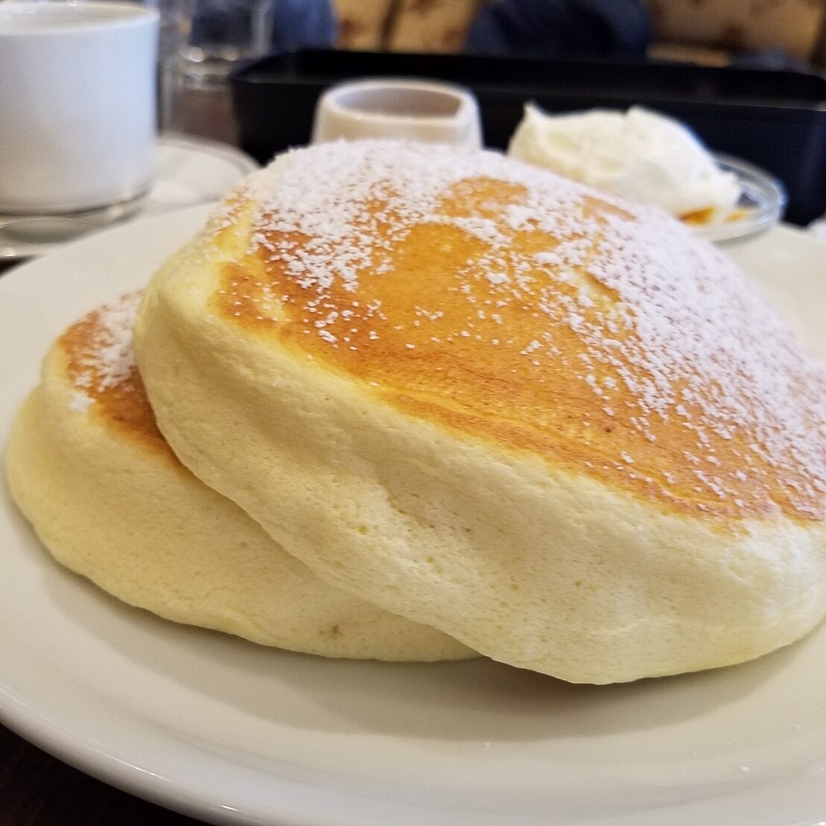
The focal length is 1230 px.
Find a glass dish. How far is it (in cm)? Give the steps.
Position in the image: (749, 204)
Endpoints: (728, 242), (762, 169)
Size in the image = √((762 - 728)² + (242 - 169)²) = 81 px
True size ≈ 2.4 cm
Distance from the camera = focal length · true size / size in the image = 1230 · 2.4 / 81 = 36.4 cm
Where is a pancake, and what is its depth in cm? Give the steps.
Position in the image: (169, 516)
Endpoints: (27, 401), (450, 658)
Size in the image = √((450 - 27)² + (658 - 401)²) = 495 px
True size ≈ 9.1 cm
Distance from the camera = focal length · true size / size in the image = 1230 · 9.1 / 495 = 22.6 cm
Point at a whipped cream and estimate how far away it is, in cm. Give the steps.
Position in the image: (628, 158)
Endpoints: (518, 126), (741, 191)
Size in the image = √((741 - 518)² + (191 - 126)²) = 232 px
True size ≈ 7.0 cm
Distance from the camera = focal length · true size / size in the image = 1230 · 7.0 / 232 = 37.1 cm
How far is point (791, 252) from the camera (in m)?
0.350
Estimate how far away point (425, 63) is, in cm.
49.9
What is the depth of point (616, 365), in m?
0.224
